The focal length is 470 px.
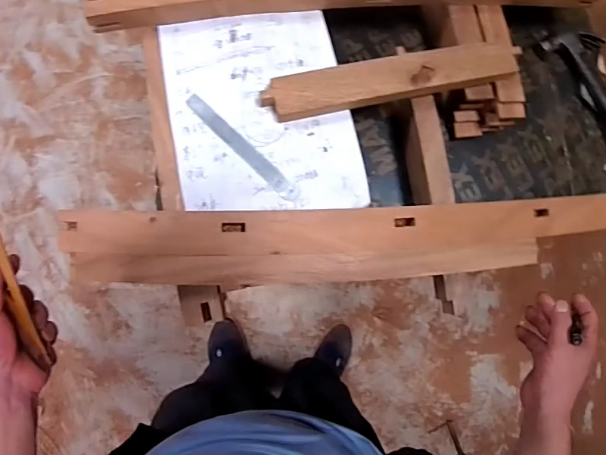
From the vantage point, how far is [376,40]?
2.101 feet

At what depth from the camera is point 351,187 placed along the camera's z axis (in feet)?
1.738

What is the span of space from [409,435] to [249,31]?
1.190 m

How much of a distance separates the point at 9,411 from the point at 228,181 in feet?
1.110

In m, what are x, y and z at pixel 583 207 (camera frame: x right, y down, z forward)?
(0.361, -0.011, 0.520)

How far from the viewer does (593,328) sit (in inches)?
16.80

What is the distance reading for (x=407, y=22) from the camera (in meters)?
0.648

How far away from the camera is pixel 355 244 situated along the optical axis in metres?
0.488

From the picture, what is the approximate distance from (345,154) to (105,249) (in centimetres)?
28.6

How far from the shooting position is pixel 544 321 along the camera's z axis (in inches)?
19.07

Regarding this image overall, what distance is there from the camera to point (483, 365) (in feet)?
4.278

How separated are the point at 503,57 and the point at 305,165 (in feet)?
0.965

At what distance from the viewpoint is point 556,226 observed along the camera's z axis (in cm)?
51.6

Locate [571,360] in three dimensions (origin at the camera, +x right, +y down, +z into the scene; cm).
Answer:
(26.5, 14.1, 39.3)

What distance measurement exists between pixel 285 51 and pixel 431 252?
0.294 m

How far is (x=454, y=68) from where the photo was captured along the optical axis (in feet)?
1.707

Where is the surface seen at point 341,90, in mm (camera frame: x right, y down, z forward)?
(45, -153, 509)

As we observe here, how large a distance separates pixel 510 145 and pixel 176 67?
0.489 meters
